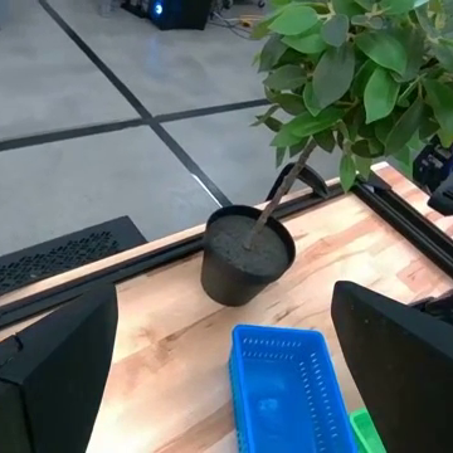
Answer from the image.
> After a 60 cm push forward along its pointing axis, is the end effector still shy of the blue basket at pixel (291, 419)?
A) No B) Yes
A
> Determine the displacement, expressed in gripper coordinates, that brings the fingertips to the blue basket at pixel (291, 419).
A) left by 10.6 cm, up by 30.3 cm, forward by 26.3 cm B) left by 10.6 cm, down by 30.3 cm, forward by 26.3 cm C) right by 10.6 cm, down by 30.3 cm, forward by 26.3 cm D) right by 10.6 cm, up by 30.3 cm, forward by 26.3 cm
C
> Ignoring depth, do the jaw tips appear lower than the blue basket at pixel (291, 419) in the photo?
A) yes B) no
B
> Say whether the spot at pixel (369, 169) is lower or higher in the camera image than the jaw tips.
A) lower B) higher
B
